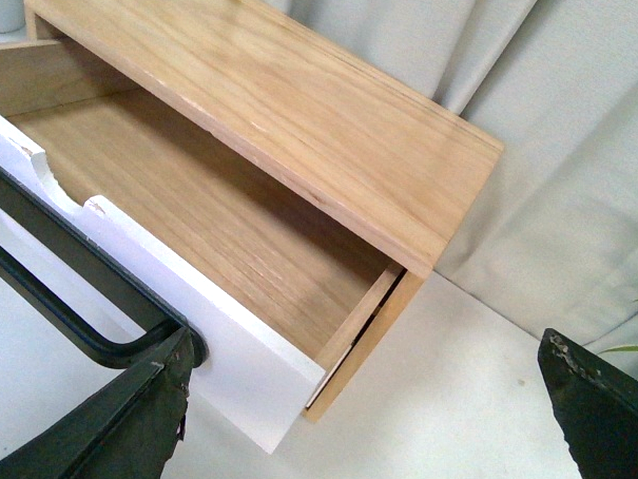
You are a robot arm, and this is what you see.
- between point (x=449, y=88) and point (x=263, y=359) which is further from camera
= point (x=449, y=88)
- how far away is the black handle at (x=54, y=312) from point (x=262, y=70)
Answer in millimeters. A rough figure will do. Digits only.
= 247
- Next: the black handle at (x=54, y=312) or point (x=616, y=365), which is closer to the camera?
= black handle at (x=54, y=312)
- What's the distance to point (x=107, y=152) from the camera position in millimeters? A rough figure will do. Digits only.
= 336
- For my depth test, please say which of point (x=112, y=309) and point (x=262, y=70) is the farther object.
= point (x=262, y=70)
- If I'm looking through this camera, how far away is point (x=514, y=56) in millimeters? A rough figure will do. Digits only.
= 409
